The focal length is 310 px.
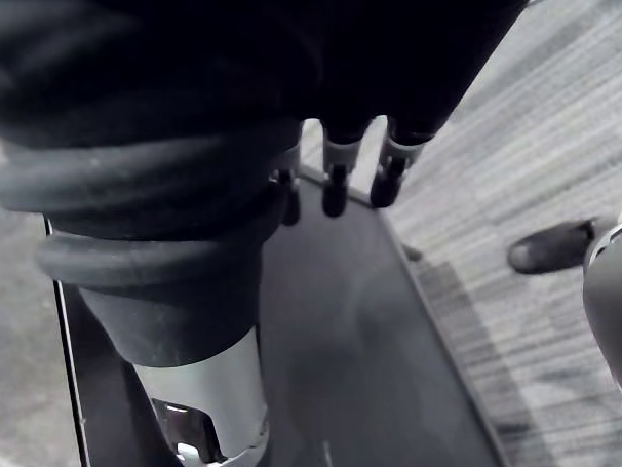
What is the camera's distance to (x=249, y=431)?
3.39 inches

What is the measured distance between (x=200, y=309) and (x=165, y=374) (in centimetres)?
2.0

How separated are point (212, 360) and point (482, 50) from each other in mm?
90

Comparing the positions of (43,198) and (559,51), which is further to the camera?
(559,51)

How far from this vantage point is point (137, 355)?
66 mm

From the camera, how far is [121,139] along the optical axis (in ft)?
0.14

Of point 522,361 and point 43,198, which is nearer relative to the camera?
point 43,198

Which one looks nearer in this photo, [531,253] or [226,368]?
[226,368]

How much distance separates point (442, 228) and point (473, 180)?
101 mm

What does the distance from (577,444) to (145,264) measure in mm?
662

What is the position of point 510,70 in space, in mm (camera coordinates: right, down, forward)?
(350, -286, 559)

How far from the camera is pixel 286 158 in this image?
11.9 centimetres

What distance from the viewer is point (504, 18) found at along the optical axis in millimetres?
63

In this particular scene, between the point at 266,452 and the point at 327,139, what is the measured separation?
16.0 centimetres

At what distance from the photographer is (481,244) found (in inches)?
21.78

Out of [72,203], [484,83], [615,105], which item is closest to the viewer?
[72,203]

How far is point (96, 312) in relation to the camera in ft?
0.21

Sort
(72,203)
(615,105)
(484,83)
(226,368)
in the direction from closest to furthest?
(72,203) → (226,368) → (615,105) → (484,83)

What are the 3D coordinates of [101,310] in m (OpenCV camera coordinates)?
(-0.042, 0.016, 0.062)

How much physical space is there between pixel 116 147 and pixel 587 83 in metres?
0.67

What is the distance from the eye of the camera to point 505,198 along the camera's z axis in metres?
0.54

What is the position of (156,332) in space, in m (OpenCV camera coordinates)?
(-0.031, 0.020, 0.062)

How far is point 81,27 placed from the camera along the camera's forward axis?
0.04 metres
